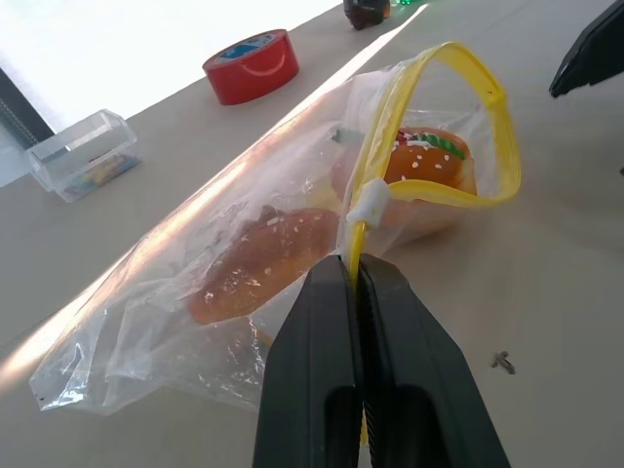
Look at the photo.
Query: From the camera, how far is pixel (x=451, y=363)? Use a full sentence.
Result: The picture puts pixel (x=451, y=363) at a depth of 6cm.
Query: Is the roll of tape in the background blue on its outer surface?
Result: No, the outer surface of the roll of tape is red.
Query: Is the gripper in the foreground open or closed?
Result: The gripper is closed, with its dark jaws pinched on the yellow strip.
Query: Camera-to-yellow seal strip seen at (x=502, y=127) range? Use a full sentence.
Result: Measured from the camera, the yellow seal strip seen at (x=502, y=127) is 17cm away.
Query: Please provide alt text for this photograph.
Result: A robotic gripper holds the yellow zip strip of a clear plastic bag containing bread-like items on a pale surface, with a red roll of tape in the background.
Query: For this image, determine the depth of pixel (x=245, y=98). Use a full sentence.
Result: The distance from the camera to pixel (x=245, y=98) is 47cm.
